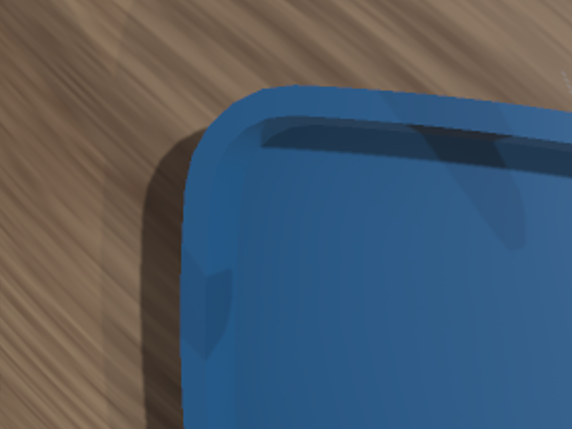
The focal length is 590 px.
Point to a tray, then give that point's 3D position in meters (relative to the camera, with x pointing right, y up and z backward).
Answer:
(486, 371), at (0.041, -0.033, -0.114)

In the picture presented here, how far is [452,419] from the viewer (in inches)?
4.58

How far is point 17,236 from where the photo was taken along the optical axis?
0.498 feet

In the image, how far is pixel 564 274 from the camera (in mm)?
108

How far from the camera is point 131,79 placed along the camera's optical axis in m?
0.139
